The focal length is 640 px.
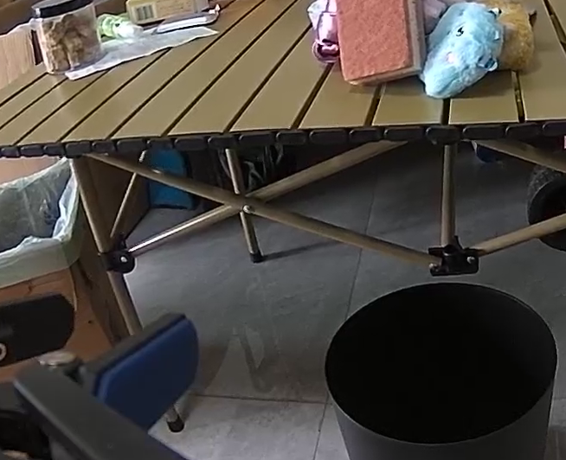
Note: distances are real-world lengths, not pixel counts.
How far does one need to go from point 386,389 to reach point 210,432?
1.090 ft

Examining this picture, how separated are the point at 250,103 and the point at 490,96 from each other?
219 millimetres

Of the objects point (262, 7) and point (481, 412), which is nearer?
point (481, 412)

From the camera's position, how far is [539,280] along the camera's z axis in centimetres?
104.8

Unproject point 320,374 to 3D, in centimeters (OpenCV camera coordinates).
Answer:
(5.3, 22.3, 97.8)

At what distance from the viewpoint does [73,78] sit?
0.779 meters

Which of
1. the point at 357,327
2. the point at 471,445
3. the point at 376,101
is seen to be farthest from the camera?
the point at 357,327

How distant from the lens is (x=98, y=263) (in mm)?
892

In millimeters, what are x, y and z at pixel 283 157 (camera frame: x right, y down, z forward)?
(0, -135, 1212)

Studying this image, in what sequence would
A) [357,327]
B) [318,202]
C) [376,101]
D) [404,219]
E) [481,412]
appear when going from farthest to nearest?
1. [318,202]
2. [404,219]
3. [481,412]
4. [357,327]
5. [376,101]

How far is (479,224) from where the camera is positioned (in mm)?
1224

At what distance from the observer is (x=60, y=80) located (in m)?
0.793

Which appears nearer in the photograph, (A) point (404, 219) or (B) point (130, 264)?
(B) point (130, 264)

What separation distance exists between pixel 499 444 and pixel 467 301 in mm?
198

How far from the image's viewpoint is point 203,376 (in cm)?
102.5

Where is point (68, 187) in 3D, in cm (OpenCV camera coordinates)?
(-30.4, -5.4, 87.3)

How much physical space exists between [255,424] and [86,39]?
0.588 metres

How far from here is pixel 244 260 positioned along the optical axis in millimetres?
1278

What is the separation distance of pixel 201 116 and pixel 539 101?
298 millimetres

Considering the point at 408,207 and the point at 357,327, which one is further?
the point at 408,207

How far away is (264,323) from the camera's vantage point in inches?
43.61

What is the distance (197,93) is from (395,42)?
217mm

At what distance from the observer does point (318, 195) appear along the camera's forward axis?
1.442 m
